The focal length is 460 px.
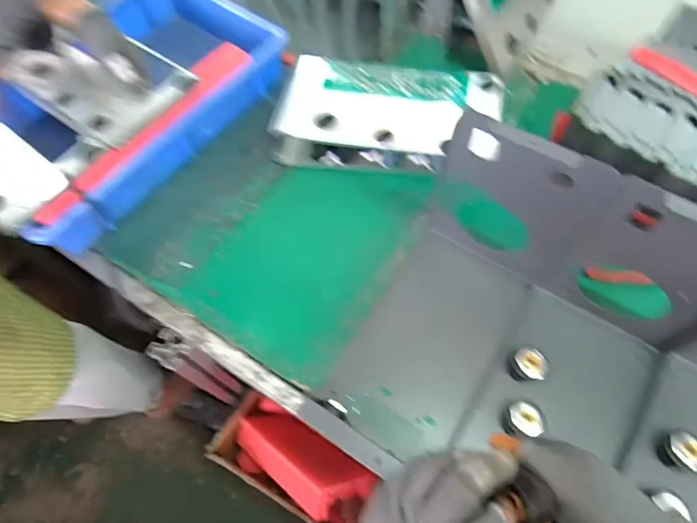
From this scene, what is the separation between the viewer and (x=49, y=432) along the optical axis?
122.7cm

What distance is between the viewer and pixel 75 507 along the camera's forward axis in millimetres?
1126

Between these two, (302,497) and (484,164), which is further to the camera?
(302,497)

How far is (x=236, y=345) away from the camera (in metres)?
0.551

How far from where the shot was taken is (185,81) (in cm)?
61.4

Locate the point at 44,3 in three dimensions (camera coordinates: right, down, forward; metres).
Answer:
(-0.387, -0.329, 0.591)

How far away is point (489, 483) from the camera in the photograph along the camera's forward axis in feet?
0.854

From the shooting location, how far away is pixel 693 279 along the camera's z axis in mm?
419

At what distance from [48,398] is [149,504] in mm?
554

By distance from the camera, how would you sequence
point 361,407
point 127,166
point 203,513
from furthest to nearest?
point 203,513 → point 127,166 → point 361,407

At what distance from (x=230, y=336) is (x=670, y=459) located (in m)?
0.483

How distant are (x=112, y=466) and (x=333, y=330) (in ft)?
3.033

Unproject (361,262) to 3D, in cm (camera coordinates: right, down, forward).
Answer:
(1.7, 0.1, 59.0)

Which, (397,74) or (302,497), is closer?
(397,74)

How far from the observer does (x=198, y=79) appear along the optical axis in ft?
2.028

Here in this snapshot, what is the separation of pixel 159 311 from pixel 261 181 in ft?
0.722

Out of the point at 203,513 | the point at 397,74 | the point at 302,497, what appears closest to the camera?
the point at 397,74

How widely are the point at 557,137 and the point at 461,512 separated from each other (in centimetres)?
42.1

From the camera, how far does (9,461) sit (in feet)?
4.018

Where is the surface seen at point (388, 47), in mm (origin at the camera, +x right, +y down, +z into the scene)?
(64, -348, 752)

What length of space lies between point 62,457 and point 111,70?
106.2 centimetres

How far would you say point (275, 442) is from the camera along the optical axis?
76.4cm

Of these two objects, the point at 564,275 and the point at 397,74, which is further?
the point at 397,74
